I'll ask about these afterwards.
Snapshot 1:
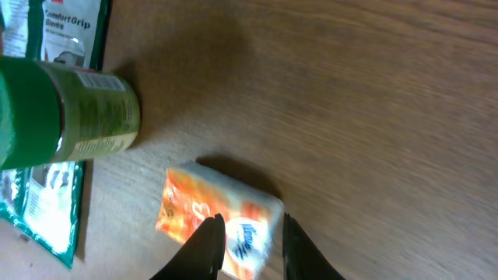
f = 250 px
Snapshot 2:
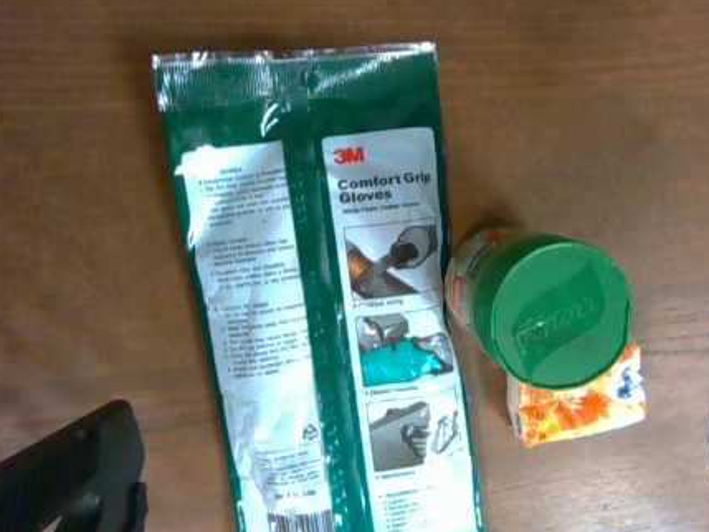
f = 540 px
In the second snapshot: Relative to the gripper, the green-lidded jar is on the right.
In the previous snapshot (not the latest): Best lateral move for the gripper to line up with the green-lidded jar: left.
